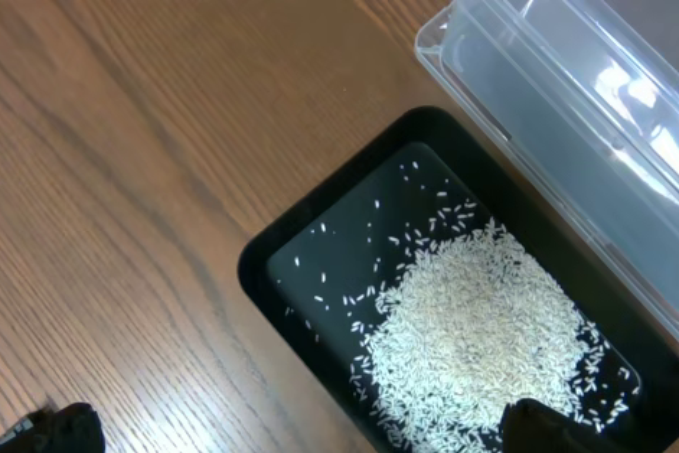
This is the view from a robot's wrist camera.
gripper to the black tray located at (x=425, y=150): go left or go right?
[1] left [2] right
2
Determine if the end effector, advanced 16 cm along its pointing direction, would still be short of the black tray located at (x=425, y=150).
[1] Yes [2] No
1
